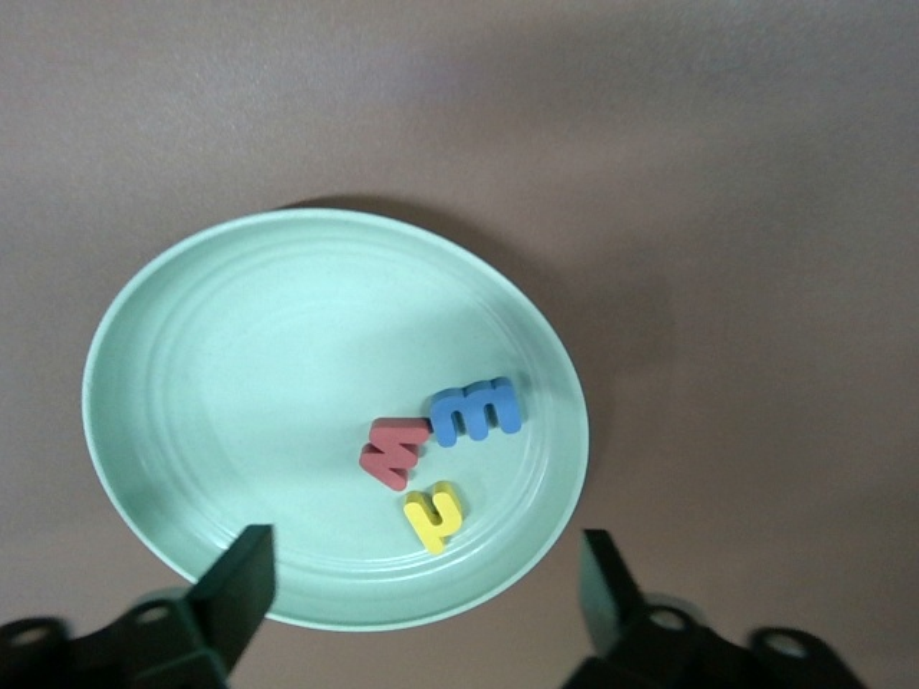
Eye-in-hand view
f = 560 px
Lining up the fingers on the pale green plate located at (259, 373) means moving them 3.0 inches left and 1.8 inches up.
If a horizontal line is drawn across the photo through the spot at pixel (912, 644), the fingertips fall above it.
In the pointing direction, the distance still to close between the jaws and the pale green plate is 2.9 inches.
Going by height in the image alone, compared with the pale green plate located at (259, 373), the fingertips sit lower.
